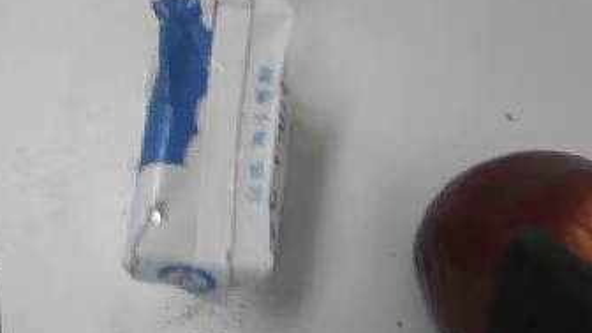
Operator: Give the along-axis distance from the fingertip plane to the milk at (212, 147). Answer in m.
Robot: The milk at (212, 147) is 0.056 meters ahead.
